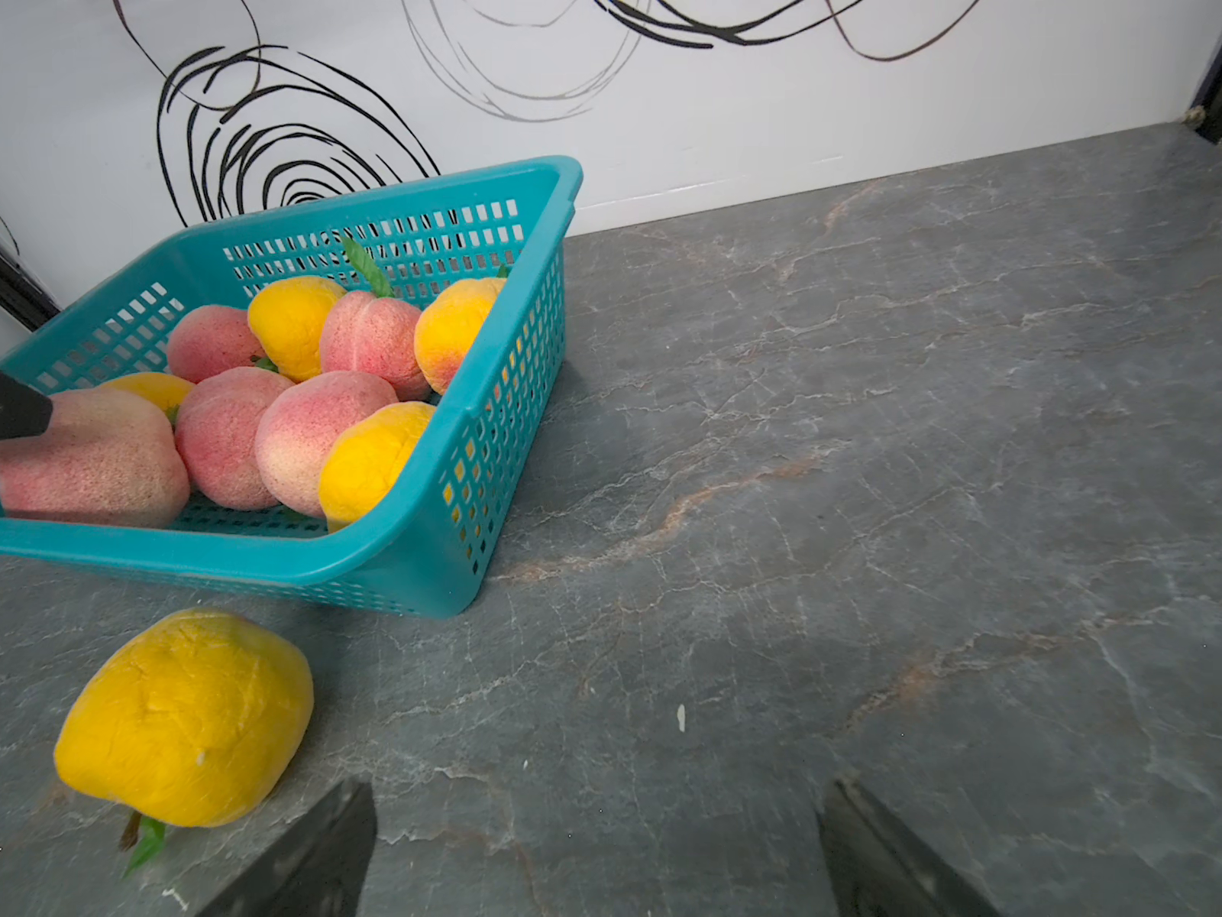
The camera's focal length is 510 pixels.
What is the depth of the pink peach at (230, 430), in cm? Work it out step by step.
True size ≈ 7.6 cm
Opposite edges: (220, 504), (239, 367)
Apparent size = √((239 - 220)² + (504 - 367)²) = 138 px
Distance from the camera = focal length · true size / apparent size = 510 · 7.6 / 138 = 28.1 cm
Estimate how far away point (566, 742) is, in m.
0.200
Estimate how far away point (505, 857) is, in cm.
18.1
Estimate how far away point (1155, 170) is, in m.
0.330
